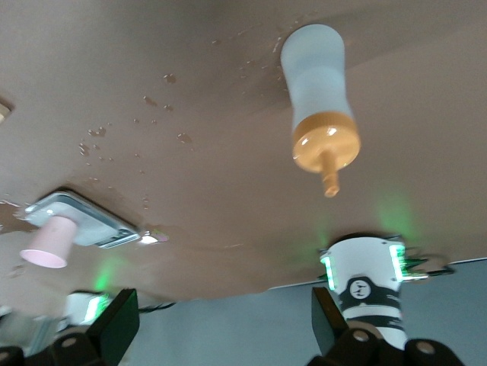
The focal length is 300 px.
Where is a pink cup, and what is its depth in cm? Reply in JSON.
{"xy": [51, 242], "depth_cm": 55.2}
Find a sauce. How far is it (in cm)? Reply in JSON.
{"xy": [319, 106], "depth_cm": 24.8}
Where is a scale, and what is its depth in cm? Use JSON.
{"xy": [84, 219], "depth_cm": 61.5}
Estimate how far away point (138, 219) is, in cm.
67.6
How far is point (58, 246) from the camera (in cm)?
55.4
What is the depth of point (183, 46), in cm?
34.4
